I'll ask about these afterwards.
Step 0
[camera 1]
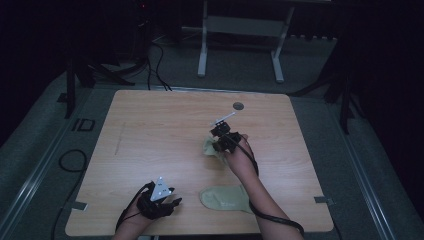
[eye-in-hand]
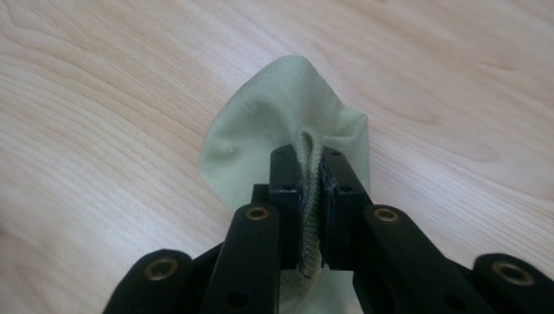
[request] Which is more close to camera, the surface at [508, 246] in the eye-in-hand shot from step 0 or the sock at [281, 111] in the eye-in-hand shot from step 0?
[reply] The sock at [281, 111] in the eye-in-hand shot from step 0.
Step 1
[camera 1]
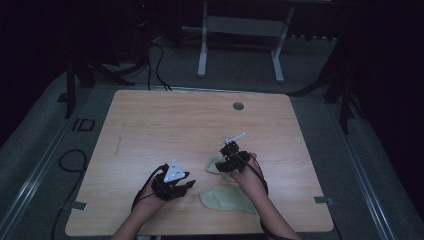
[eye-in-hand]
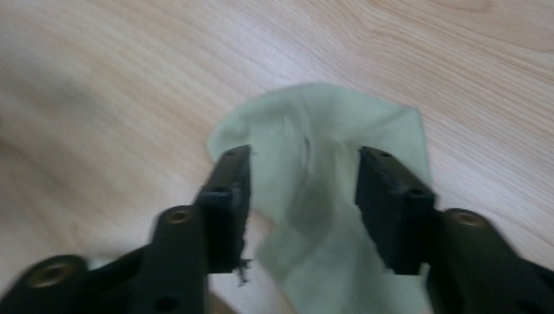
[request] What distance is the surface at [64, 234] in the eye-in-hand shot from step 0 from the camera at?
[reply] About 175 mm.
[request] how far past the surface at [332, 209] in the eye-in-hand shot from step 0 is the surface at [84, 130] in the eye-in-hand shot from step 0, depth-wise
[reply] About 110 mm.
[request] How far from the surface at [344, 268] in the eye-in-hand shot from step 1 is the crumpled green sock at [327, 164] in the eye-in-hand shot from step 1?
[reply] About 50 mm.
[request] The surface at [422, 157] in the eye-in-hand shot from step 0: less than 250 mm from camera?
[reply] Yes.
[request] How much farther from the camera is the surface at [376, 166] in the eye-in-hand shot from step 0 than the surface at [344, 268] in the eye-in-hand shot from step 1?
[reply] 48 mm.
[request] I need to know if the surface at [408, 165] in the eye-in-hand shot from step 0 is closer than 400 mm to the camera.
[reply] Yes.
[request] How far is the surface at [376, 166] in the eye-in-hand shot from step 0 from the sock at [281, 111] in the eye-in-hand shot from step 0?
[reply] About 92 mm.
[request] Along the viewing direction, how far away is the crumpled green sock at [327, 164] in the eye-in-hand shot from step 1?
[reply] About 136 mm.
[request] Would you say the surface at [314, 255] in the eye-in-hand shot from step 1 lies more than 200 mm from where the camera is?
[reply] No.
